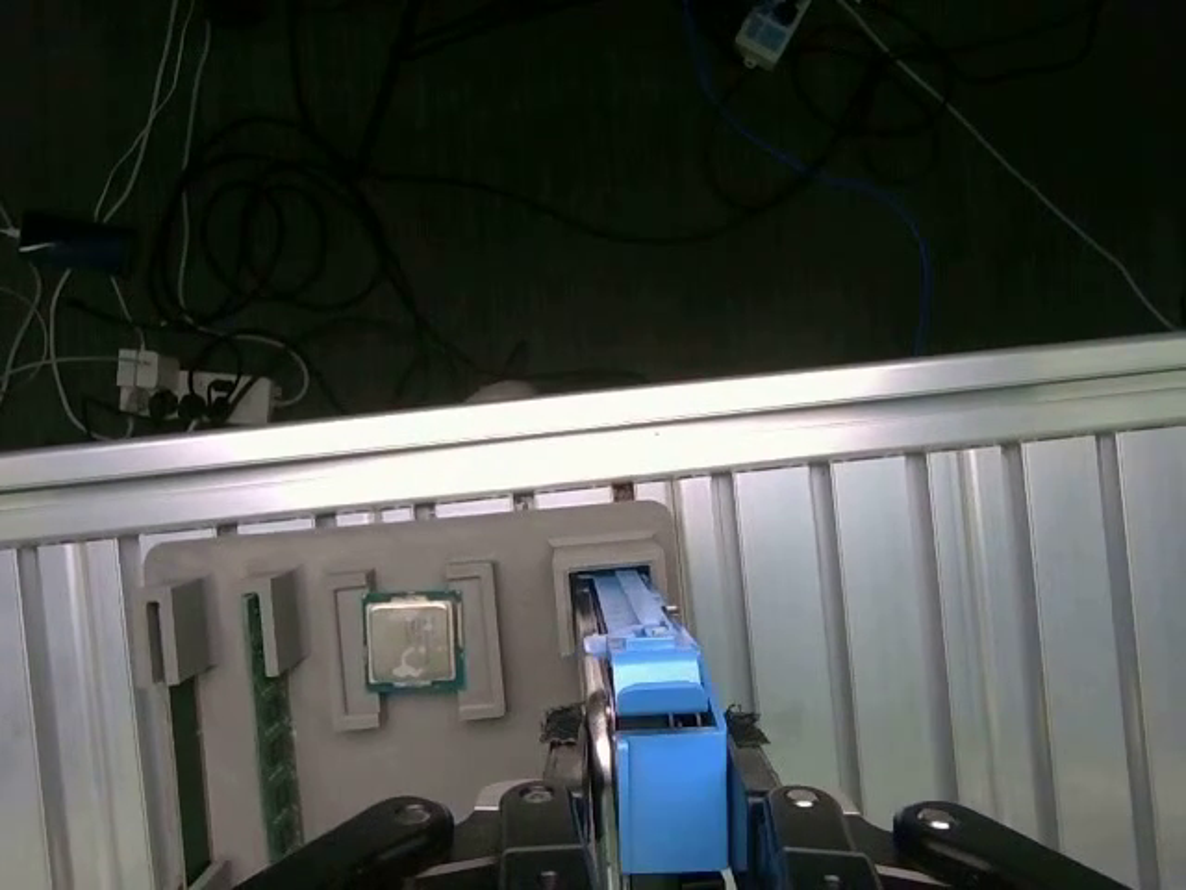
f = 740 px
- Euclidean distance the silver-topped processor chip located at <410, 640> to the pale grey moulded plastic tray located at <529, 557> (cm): 5.4
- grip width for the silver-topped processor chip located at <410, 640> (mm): 36
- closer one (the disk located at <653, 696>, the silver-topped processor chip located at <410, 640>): disk
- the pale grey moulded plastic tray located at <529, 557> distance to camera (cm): 28.5
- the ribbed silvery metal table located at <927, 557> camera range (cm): 29.5
